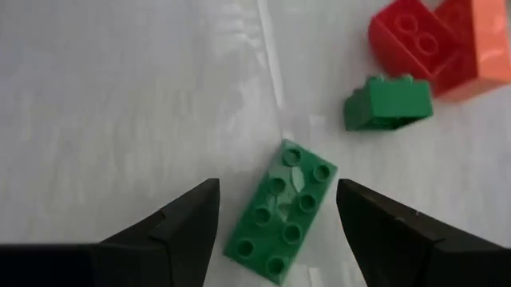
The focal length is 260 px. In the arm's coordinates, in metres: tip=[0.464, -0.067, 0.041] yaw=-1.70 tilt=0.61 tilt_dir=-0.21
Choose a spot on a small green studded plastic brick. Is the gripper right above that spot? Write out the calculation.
Small green studded plastic brick: pixel (281, 209)
Where the gripper would land: (274, 191)
Offset right in the image ≈ 0.003 m
Offset up in the image ≈ -0.009 m
Image right, in the arm's axes = (cos(yaw), sin(yaw)) = (cos(-1.70), sin(-1.70)) = (-0.129, -0.992)
Image up, in the arm's axes = (-sin(yaw), cos(yaw)) = (0.992, -0.129)
Move = offset right * image right + offset up * image up = 0.003 * (-0.129, -0.992) + (-0.009) * (0.992, -0.129) = (-0.009, -0.002) m
New position = tip + move = (0.464, -0.067) + (-0.009, -0.002) = (0.455, -0.069) m
Distance to move = sqrt((-0.009)^2 + (-0.002)^2) = 0.009 m
Lined up (within 0.02 m)? 0.009 < 0.02, so yes
